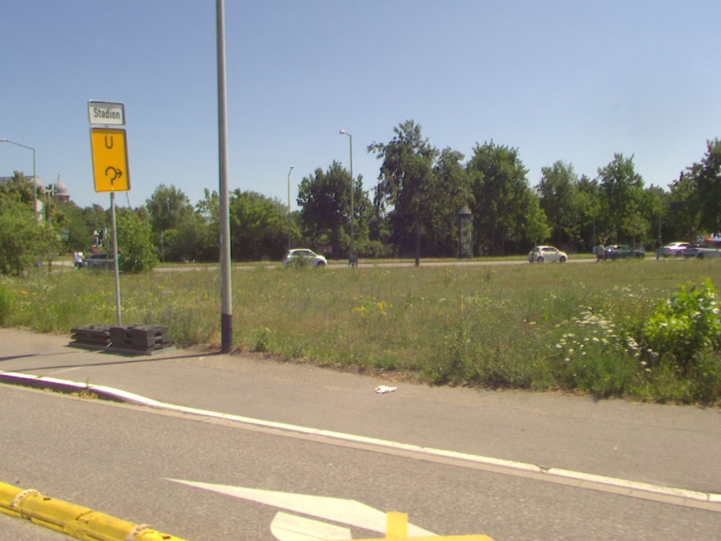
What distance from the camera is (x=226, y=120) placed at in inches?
352

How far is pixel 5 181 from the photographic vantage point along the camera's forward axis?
72920 mm

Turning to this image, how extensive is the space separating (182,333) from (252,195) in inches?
2635

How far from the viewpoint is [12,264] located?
2853 centimetres

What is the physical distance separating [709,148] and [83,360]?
61.2m

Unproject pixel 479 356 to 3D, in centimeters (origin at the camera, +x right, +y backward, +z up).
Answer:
(142, -768, -98)

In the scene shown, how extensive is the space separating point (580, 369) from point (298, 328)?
5.13 m

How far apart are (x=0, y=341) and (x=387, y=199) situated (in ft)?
128

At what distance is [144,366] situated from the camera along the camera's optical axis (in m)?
8.24

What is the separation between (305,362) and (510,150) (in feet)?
239

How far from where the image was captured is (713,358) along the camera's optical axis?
6.15 metres

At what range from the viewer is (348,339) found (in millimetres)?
9557

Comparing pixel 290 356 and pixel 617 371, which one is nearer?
pixel 617 371

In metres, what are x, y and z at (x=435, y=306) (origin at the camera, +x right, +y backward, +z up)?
(1.79, -15.43, -0.83)

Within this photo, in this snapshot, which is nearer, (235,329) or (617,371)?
(617,371)

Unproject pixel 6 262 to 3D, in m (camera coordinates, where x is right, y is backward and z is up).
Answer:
(-16.00, -29.28, 0.36)

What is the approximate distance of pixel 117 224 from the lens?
34.4m

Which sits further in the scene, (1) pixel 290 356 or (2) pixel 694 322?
(1) pixel 290 356

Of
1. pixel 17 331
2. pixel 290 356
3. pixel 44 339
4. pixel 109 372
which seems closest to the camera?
pixel 109 372

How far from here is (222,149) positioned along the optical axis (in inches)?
352

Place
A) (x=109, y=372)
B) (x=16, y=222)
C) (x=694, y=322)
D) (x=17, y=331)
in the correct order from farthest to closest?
(x=16, y=222) → (x=17, y=331) → (x=109, y=372) → (x=694, y=322)

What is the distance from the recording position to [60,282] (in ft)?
76.8

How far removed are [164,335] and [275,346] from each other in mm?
1698
